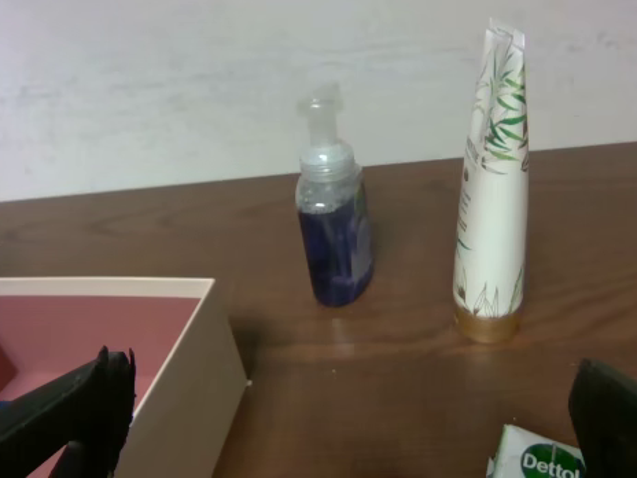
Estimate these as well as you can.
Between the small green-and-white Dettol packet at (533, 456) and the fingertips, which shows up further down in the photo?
the small green-and-white Dettol packet at (533, 456)

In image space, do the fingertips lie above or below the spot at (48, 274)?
below

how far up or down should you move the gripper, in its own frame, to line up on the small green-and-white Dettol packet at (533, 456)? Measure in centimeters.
down: 12.0 centimeters

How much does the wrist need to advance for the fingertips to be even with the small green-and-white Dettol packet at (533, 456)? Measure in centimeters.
7.9 centimeters

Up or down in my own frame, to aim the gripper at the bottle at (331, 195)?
down

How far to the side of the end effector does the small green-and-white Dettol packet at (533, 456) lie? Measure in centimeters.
right: 8.9 centimeters

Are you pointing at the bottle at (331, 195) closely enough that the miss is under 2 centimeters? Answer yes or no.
no

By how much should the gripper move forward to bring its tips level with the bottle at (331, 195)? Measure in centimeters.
23.5 centimeters

